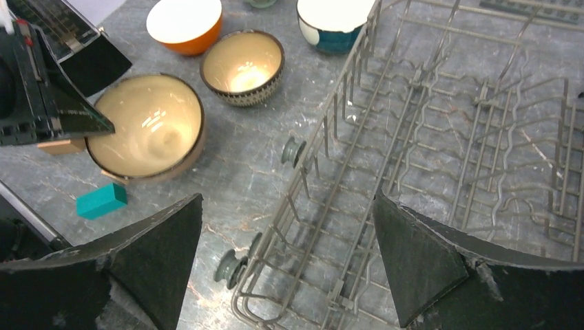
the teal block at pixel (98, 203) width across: 32 mm.
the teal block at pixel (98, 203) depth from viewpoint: 360 mm.
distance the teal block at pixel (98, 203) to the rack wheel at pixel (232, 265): 225 mm.
